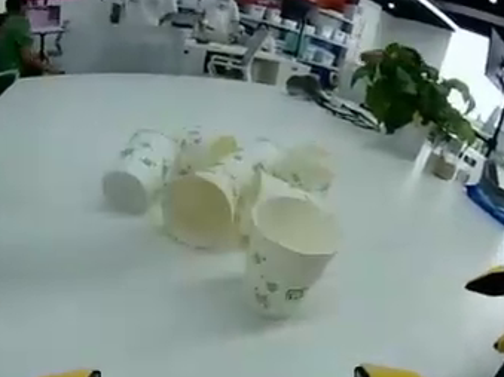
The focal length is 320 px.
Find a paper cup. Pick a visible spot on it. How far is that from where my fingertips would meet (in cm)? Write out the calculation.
Where the fingertips would meet: pixel (220, 346), depth ≈ 12.4 cm
Paper cup: pixel (289, 272), depth ≈ 21.6 cm
Forward = object depth − fingertip depth = 21.6 − 12.4 = 9.2 cm
Right of the fingertips ≈ 4.7 cm
Down from the fingertips ≈ -1.7 cm
Distance = √(forward² + right² + down²) = √(9.2² + 4.7² + (-1.7)²) = 10.5 cm
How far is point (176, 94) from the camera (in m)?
0.792
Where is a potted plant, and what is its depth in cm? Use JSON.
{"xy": [408, 94], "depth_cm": 66.5}
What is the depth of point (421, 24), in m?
4.354
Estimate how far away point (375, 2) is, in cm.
454.0
